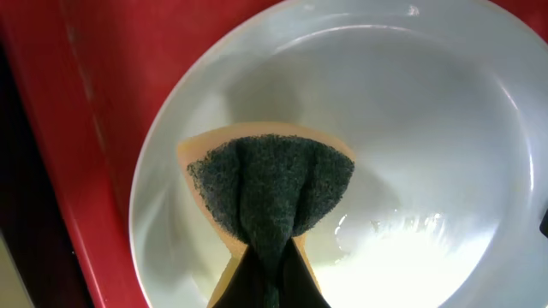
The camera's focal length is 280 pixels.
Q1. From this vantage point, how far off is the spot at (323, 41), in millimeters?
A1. 103 mm from the camera.

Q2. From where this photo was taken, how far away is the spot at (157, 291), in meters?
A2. Somewhere near 0.116 m.

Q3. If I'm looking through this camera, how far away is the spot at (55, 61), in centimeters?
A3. I'd say 10.4 cm.

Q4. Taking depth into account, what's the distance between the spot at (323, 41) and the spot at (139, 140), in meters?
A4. Best guess: 0.084 m.

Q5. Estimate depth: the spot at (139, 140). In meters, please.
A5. Somewhere near 0.116 m.

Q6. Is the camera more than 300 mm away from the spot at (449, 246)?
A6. nope

